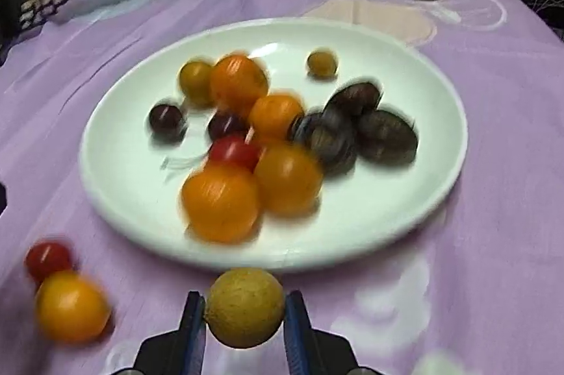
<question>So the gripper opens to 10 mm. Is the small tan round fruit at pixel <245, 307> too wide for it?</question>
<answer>Yes.</answer>
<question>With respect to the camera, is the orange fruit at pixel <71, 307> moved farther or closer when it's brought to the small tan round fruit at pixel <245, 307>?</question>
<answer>closer</answer>
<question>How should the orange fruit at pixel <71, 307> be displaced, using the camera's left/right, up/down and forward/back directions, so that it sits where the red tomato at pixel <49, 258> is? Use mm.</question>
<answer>26 to the left, 19 up and 27 forward</answer>
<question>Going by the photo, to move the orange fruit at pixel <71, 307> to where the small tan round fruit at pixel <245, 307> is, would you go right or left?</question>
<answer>right</answer>
